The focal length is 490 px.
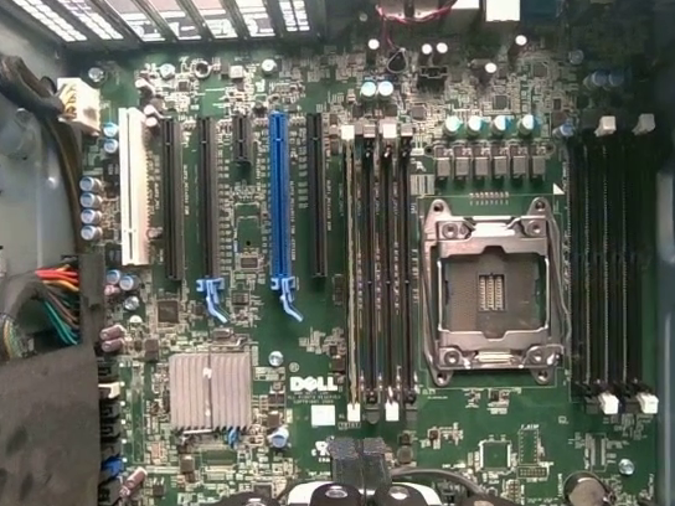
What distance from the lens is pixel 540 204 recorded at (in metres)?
0.277

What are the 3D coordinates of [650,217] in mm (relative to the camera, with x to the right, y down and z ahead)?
(176, -20, 274)

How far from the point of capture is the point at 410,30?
278 mm

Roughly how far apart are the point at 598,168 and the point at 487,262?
0.268 ft

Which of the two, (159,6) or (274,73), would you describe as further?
(274,73)

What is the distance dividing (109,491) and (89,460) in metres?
0.036

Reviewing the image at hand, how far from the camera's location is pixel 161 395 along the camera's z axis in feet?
0.925

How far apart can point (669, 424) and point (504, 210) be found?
0.149 meters

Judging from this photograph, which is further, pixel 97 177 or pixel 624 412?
pixel 97 177

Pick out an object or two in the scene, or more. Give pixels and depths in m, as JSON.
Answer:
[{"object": "empty processor socket", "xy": [490, 290], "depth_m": 0.274}, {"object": "motherboard", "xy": [312, 336], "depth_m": 0.280}]

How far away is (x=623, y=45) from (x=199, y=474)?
0.346 metres

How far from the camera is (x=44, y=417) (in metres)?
0.214

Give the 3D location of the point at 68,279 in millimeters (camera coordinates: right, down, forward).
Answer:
(-142, 14, 255)

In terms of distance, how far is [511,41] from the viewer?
277 millimetres

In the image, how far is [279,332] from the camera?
28.0 centimetres

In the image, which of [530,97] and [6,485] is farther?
[530,97]

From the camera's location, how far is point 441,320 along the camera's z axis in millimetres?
274

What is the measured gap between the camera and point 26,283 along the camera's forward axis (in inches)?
8.89
